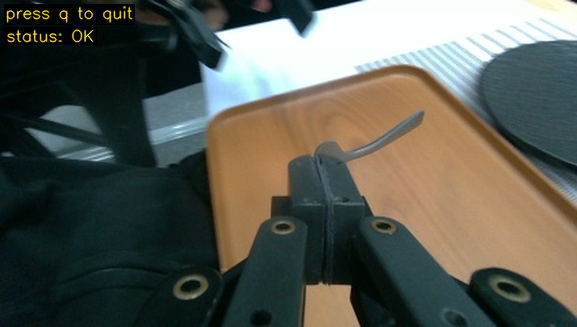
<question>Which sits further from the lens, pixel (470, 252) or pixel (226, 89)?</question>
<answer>Pixel (226, 89)</answer>
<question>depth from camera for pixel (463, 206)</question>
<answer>24.0 cm</answer>
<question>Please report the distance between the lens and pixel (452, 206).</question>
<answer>24.1 cm</answer>
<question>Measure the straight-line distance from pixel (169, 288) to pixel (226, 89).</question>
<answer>36.0 cm</answer>
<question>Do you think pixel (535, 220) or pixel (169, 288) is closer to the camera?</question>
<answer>Pixel (169, 288)</answer>
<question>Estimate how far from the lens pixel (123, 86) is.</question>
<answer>42.1 cm</answer>
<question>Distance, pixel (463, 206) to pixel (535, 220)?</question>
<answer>5.0 cm</answer>
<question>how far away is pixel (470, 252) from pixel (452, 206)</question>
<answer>4.0 cm</answer>
